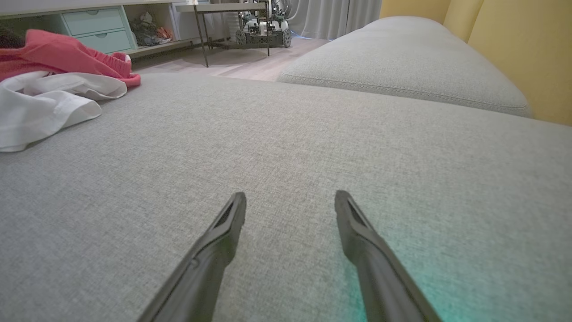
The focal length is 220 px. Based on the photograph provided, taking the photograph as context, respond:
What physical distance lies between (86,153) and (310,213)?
0.591 ft

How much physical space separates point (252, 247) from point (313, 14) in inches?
139.28

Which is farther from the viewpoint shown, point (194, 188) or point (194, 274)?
point (194, 188)

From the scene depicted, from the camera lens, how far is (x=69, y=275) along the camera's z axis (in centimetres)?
9.2

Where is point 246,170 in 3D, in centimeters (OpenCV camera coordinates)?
(-2.5, 0.7, 14.3)

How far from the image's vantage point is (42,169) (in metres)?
0.155

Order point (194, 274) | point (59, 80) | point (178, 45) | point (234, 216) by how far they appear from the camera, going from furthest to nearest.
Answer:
point (178, 45) → point (59, 80) → point (234, 216) → point (194, 274)

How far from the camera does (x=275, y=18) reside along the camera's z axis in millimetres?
2445

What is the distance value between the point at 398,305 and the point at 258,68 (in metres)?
1.983

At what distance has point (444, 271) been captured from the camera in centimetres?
8.9

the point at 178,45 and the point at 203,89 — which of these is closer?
the point at 203,89

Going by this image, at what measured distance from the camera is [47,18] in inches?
54.36

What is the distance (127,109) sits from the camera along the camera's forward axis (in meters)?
0.238

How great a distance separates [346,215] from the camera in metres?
0.084

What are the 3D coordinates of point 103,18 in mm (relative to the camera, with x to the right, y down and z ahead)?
(-1330, -1036, 1551)

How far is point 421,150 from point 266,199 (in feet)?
0.376

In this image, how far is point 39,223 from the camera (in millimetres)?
116

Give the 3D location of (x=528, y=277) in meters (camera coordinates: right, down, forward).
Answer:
(0.098, 0.048, 0.085)

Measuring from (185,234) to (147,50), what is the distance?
251.4 centimetres

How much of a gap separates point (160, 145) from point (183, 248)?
4.10 inches

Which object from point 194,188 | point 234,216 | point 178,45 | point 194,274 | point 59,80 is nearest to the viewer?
point 194,274

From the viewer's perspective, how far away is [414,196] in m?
0.122
